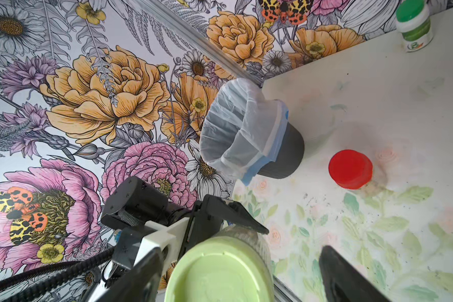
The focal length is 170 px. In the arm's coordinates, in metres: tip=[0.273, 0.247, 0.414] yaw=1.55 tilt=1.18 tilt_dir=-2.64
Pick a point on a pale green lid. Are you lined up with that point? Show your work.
Pale green lid: pixel (220, 271)
Where the gripper would land if lowered vertically: (405, 251)
Offset right in the picture ~ -0.050 m
Offset up in the picture ~ -0.013 m
Picture right, in the arm's axes = (cos(yaw), sin(yaw)) = (cos(1.55), sin(1.55)) = (0.021, 1.000)
Picture up, in the arm's axes = (-sin(yaw), cos(yaw)) = (-1.000, 0.021)
Move = offset right * picture right + offset up * picture up = -0.050 * (0.021, 1.000) + (-0.013) * (-1.000, 0.021) = (0.012, -0.050) m
New position = tip + move = (0.273, 0.247) + (0.012, -0.050) = (0.285, 0.197) m
Distance to move = sqrt(0.012**2 + (-0.050)**2) = 0.051 m
Lined up (within 0.02 m)? 0.051 >= 0.02, so no
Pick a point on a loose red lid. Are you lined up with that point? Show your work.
Loose red lid: pixel (350, 169)
Where the gripper would land if lowered vertically: (405, 251)
Offset right in the picture ~ -0.016 m
Offset up in the picture ~ 0.128 m
Picture right, in the arm's axes = (cos(yaw), sin(yaw)) = (cos(1.55), sin(1.55)) = (0.021, 1.000)
Picture up, in the arm's axes = (-sin(yaw), cos(yaw)) = (-1.000, 0.021)
Move = offset right * picture right + offset up * picture up = -0.016 * (0.021, 1.000) + 0.128 * (-1.000, 0.021) = (-0.128, -0.013) m
New position = tip + move = (0.273, 0.247) + (-0.128, -0.013) = (0.145, 0.234) m
Distance to move = sqrt((-0.128)**2 + (-0.013)**2) = 0.129 m
Lined up (within 0.02 m)? 0.129 >= 0.02, so no
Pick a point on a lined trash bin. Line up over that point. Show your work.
Lined trash bin: pixel (247, 133)
Where the gripper would land if lowered vertically: (405, 251)
Offset right in the picture ~ -0.152 m
Offset up in the picture ~ 0.212 m
Picture right, in the arm's axes = (cos(yaw), sin(yaw)) = (cos(1.55), sin(1.55)) = (0.021, 1.000)
Picture up, in the arm's axes = (-sin(yaw), cos(yaw)) = (-1.000, 0.021)
Move = offset right * picture right + offset up * picture up = -0.152 * (0.021, 1.000) + 0.212 * (-1.000, 0.021) = (-0.215, -0.148) m
New position = tip + move = (0.273, 0.247) + (-0.215, -0.148) = (0.058, 0.099) m
Distance to move = sqrt((-0.215)**2 + (-0.148)**2) = 0.261 m
Lined up before moving (within 0.02 m)? 0.261 >= 0.02, so no
